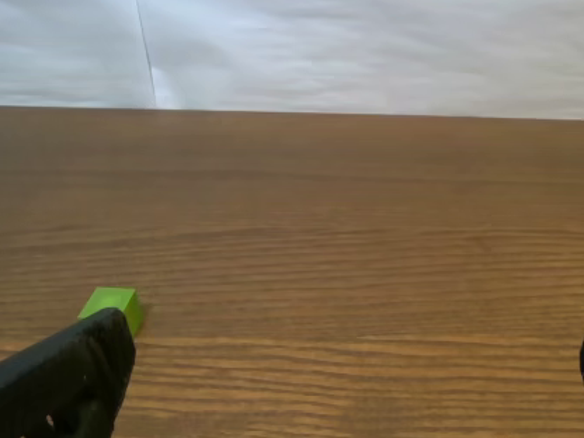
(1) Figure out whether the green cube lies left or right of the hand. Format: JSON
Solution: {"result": "left"}
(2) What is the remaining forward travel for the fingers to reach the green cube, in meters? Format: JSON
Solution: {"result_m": 0.157}
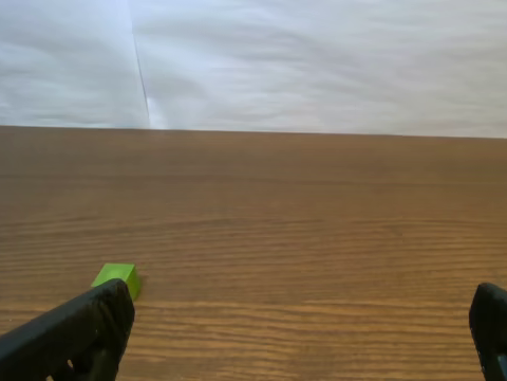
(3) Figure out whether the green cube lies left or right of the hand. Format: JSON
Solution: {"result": "left"}
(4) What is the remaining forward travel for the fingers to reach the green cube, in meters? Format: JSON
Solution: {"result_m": 0.160}
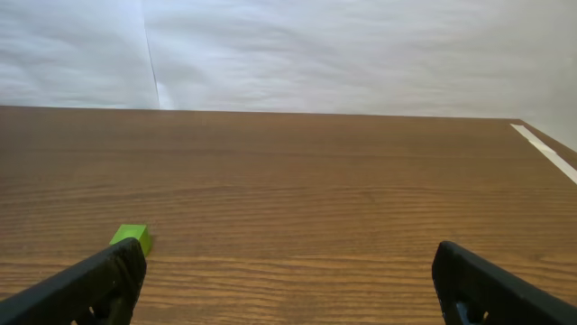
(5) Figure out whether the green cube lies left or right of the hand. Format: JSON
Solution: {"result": "left"}
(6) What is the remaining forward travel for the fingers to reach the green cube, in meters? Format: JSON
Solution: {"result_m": 0.159}
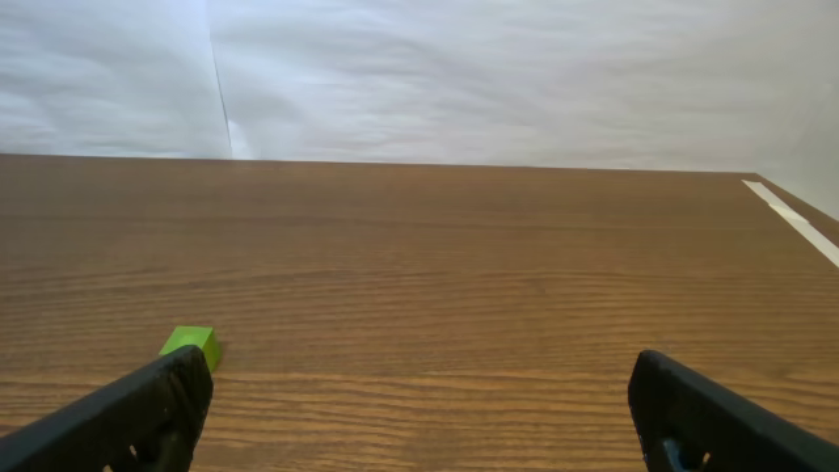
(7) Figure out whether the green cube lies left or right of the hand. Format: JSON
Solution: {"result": "left"}
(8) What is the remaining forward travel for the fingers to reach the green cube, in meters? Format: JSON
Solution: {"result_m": 0.160}
